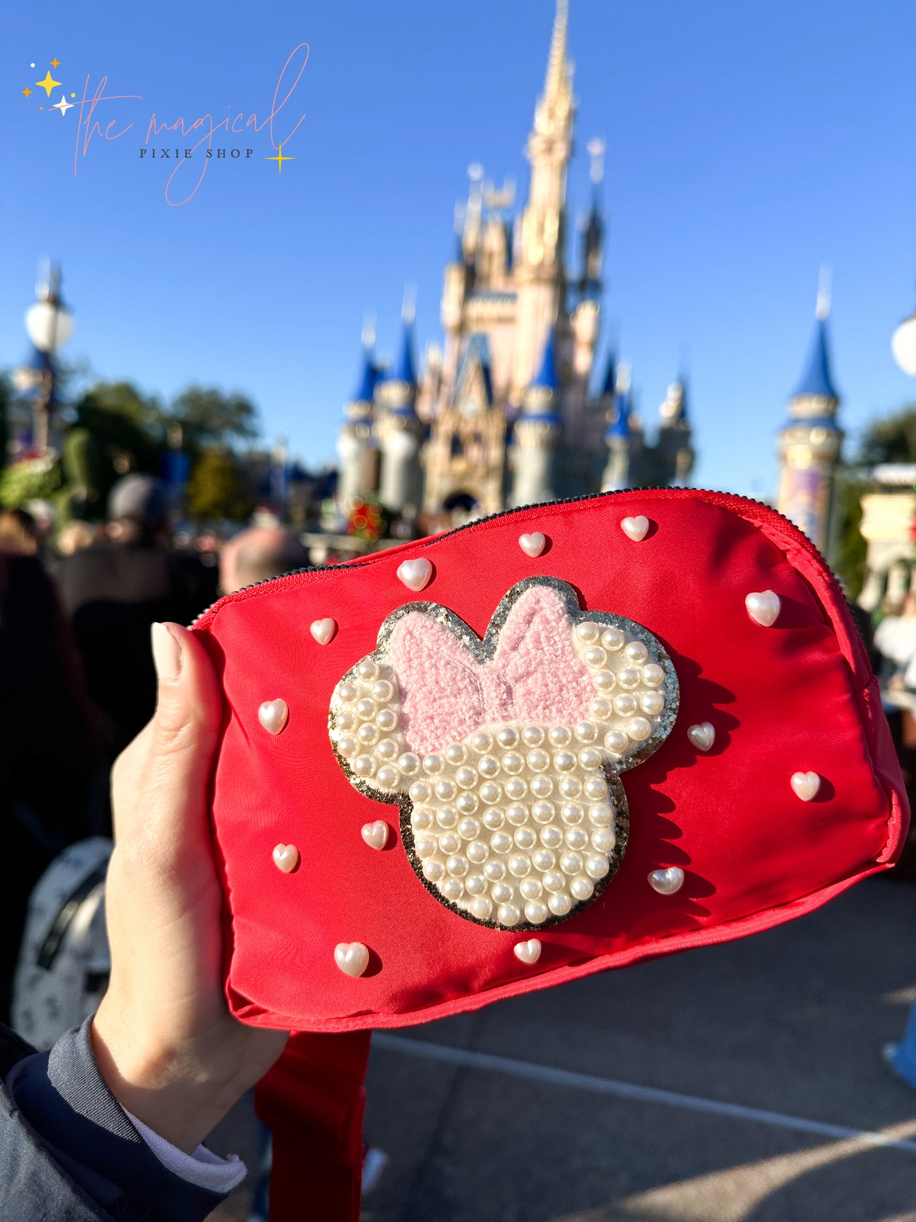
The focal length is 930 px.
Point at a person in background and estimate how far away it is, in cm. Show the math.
Pixel: (129, 602)
Edge pixels: (101, 831), (143, 477)
Span in the image = √((143 − 101)² + (831 − 477)²) = 356 px
Physical span ≈ 105.0 cm
Distance from the camera = focal length × physical span ÷ span in the image = 930 × 105.0 ÷ 356 = 274.3 cm
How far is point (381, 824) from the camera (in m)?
1.235
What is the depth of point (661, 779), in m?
1.220
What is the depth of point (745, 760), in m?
1.206
